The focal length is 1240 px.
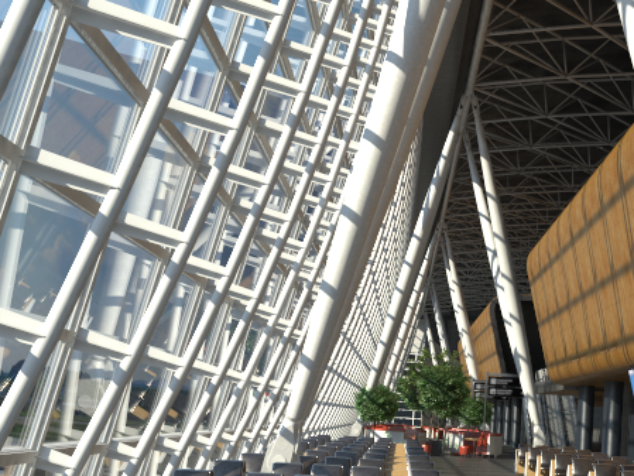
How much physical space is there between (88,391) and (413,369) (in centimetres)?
4027

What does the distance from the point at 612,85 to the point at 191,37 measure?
52.5 m

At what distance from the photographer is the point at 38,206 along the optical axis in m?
9.80

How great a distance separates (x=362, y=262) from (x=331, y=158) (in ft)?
23.8

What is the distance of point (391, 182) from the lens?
20881mm

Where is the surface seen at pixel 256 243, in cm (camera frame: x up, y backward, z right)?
(-11, -2065, -97)

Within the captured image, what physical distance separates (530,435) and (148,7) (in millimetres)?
49757

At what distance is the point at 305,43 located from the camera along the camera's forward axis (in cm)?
1964

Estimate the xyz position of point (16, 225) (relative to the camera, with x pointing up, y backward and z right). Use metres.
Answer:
(0.07, -9.43, -2.16)

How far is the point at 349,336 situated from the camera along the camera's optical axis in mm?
38242

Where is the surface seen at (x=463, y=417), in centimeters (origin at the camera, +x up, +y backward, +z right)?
(-871, -5995, 712)

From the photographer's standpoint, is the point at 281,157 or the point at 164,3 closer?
the point at 164,3

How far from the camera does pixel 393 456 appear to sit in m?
25.9

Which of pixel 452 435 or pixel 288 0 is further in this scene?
pixel 452 435

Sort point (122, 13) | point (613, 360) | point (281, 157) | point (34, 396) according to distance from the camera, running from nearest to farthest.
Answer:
point (122, 13) < point (34, 396) < point (281, 157) < point (613, 360)

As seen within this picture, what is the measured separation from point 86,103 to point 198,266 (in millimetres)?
4190

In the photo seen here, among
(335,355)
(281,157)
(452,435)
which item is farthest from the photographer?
(452,435)

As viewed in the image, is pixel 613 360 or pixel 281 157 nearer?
pixel 281 157

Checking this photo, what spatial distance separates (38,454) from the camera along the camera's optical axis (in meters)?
11.4

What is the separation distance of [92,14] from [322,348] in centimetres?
1018

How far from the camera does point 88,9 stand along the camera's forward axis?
901 centimetres

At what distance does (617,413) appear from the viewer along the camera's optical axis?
3909cm

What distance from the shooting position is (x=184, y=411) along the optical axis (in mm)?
18626
